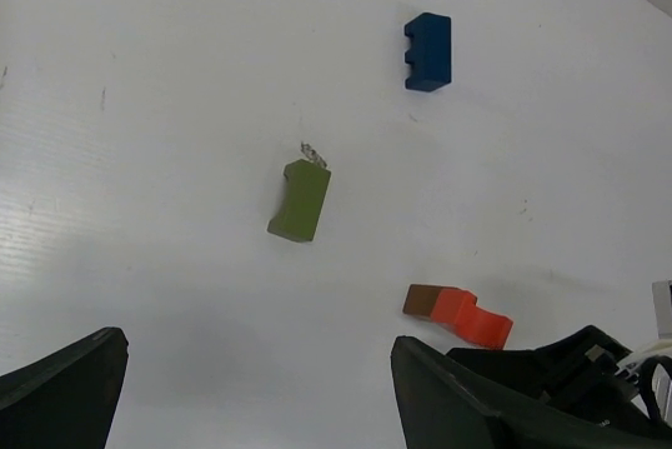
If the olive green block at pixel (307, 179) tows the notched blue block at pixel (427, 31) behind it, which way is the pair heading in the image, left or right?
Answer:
left
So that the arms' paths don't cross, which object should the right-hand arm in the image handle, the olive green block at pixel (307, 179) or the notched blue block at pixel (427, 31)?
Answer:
the notched blue block
